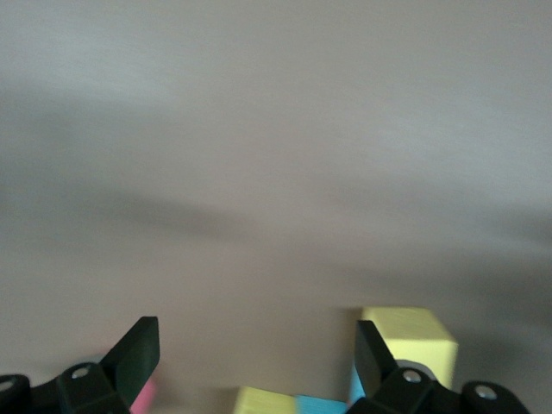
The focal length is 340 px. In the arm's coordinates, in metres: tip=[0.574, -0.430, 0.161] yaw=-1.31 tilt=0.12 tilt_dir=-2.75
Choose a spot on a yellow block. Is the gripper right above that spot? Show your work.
Yellow block: at (254, 401)
Where the gripper would land: (265, 239)
Offset right in the image ≈ -0.017 m
Offset up in the image ≈ -0.173 m
Image right, in the arm's axes = (cos(yaw), sin(yaw)) = (cos(-1.31), sin(-1.31)) = (0.258, -0.966)
Image up, in the arm's axes = (-sin(yaw), cos(yaw)) = (0.966, 0.258)
Move = offset right × image right + offset up × image up = -0.017 × (0.258, -0.966) + (-0.173) × (0.966, 0.258) = (-0.172, -0.028) m
New position = tip + move = (0.574, -0.430) + (-0.172, -0.028) = (0.402, -0.458) m
Distance to move = √((-0.172)² + (-0.028)²) = 0.174 m
Lined up (within 0.02 m)? 0.174 ≥ 0.02, so no
